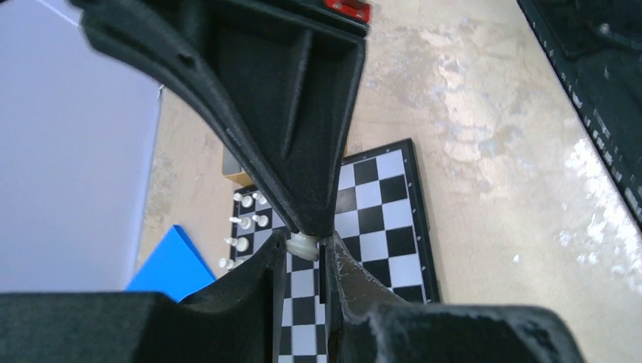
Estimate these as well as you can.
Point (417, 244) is 17 millimetres above the work surface.
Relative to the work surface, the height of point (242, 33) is 303 millimetres.
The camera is 367 millimetres above the work surface.
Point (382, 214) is 17 millimetres above the work surface.
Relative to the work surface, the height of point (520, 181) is 0 millimetres.
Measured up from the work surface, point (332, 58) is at 276 millimetres.
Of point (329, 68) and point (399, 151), point (329, 68) is higher.
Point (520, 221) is 0 millimetres above the work surface.
